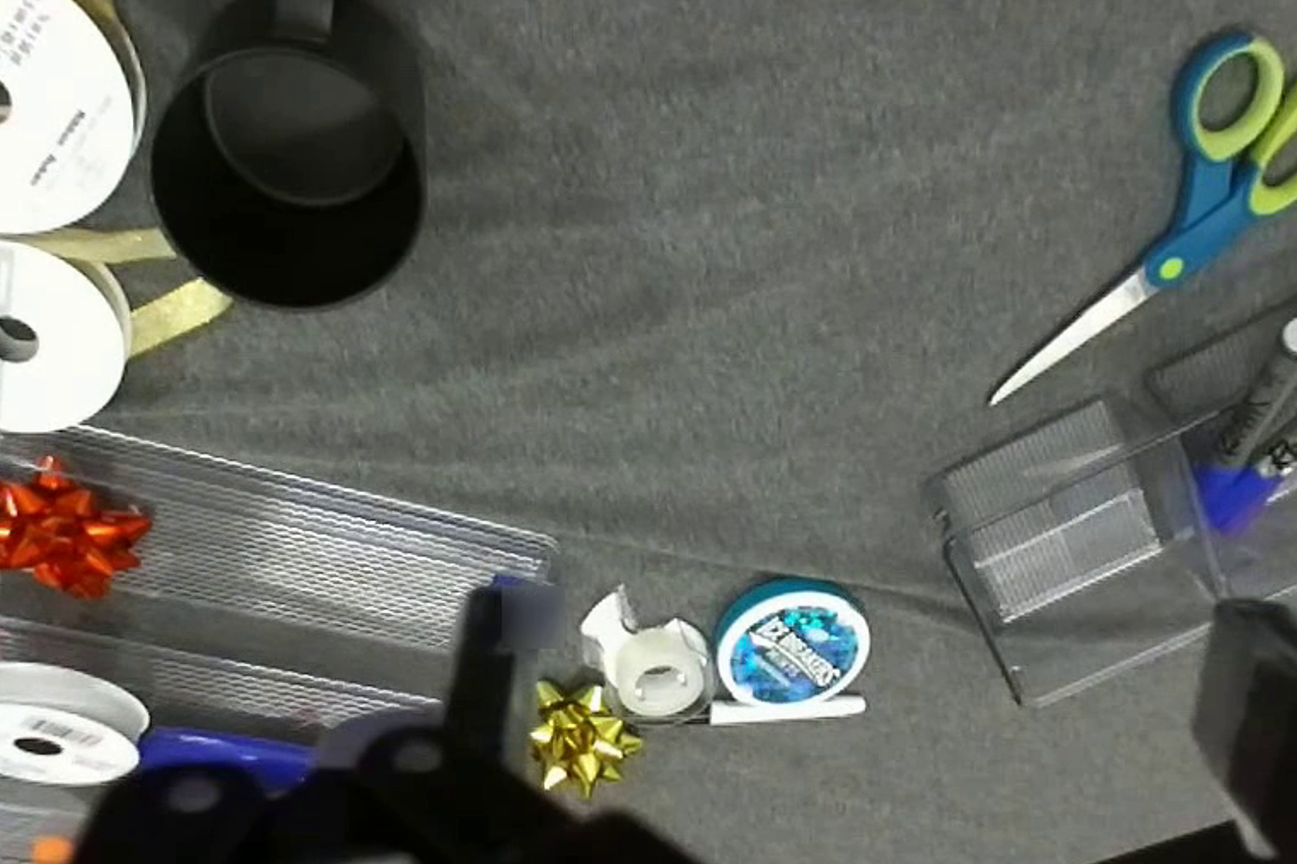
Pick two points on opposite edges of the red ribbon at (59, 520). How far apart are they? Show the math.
True size ≈ 5.0 cm
Edges: (40, 585), (72, 477)
Size in pixels = √((72 − 40)² + (585 − 477)²) = 113 px
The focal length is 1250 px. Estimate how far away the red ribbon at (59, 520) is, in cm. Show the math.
Depth = focal length × true size ÷ size in pixels = 1250 × 5.0 ÷ 113 = 55.3 cm
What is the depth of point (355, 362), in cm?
52.5
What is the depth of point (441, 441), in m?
0.552
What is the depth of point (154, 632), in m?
0.584
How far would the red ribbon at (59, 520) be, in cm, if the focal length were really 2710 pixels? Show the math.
Depth = focal length × true size ÷ size in pixels = 2710 × 5.0 ÷ 113 = 119.9 cm
